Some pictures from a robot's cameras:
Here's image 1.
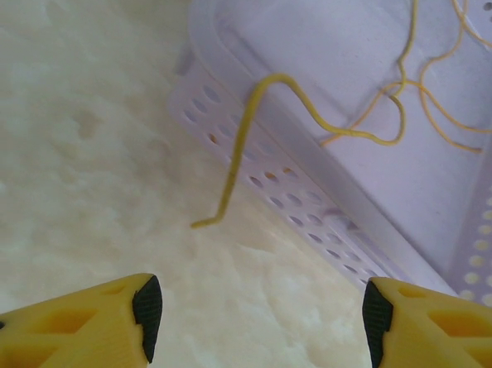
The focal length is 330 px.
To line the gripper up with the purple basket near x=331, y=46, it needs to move 4.9 cm to the right.
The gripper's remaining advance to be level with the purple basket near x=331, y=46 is 17.9 cm.
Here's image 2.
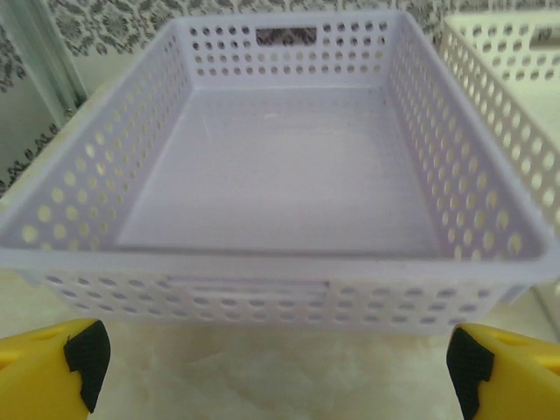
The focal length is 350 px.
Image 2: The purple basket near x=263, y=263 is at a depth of 14.1 cm.
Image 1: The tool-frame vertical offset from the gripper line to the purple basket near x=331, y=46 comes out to 5.1 cm up.
